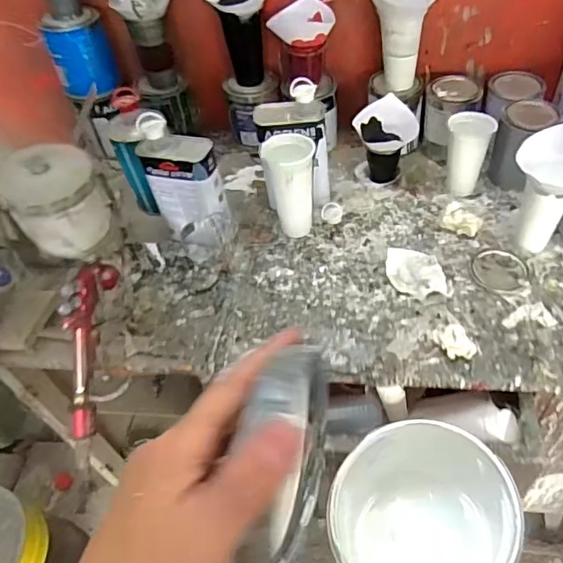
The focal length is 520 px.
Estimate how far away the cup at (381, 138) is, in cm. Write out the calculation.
Edge pixels: (369, 103), (394, 181)
Real size ≈ 15.3 cm
Size in the image = sqrt((394 - 369)^2 + (181 - 103)^2) = 82 px
Distance from the camera = focal length * real size / size in the image = 520 * 15.3 / 82 = 97.0 cm
